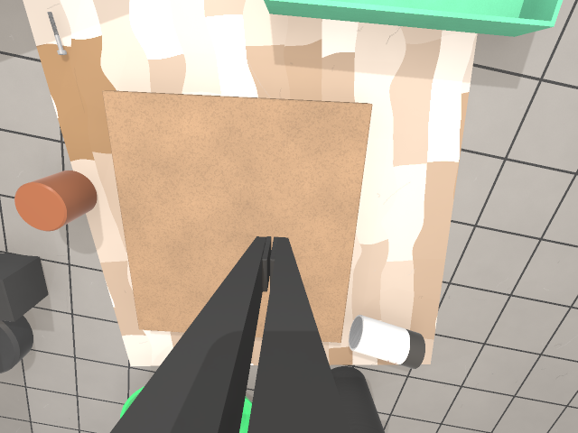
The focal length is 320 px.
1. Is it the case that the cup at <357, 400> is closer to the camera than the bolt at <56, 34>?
no
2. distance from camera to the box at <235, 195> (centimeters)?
25.4
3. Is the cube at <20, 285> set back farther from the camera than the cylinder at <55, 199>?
yes
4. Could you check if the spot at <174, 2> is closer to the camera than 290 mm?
yes
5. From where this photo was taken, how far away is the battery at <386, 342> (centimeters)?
28.8
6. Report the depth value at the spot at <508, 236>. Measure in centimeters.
28.0
